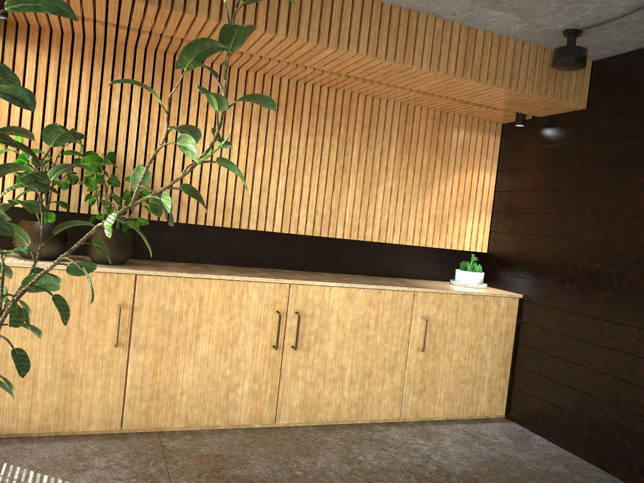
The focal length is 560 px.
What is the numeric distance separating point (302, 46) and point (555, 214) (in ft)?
9.55

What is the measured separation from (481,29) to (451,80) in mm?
475

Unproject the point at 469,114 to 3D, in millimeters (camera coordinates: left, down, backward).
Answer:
(-1542, -1325, -5832)

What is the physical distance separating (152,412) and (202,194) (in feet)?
6.14

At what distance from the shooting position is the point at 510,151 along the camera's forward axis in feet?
19.6

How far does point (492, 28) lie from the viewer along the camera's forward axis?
4538 mm

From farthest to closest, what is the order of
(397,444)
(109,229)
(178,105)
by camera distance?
(178,105), (397,444), (109,229)

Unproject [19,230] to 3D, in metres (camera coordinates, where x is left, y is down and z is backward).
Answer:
(1.43, -0.05, -2.63)

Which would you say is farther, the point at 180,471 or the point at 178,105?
the point at 178,105

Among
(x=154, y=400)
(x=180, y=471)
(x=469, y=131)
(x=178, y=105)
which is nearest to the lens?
(x=180, y=471)

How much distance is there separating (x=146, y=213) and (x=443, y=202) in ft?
9.87

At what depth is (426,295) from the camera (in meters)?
5.20

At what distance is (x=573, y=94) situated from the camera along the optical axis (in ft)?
16.4

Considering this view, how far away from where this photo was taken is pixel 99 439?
4141 mm

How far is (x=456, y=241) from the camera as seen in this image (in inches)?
236

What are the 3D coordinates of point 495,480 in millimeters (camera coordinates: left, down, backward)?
(-1294, 1788, -4167)

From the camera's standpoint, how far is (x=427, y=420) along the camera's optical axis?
5347 mm

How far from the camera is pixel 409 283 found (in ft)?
17.9

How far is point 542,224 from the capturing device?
5.44m

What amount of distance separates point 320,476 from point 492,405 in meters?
2.38

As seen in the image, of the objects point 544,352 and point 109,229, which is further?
point 544,352

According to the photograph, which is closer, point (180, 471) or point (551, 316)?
point (180, 471)

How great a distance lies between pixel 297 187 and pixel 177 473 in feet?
8.82
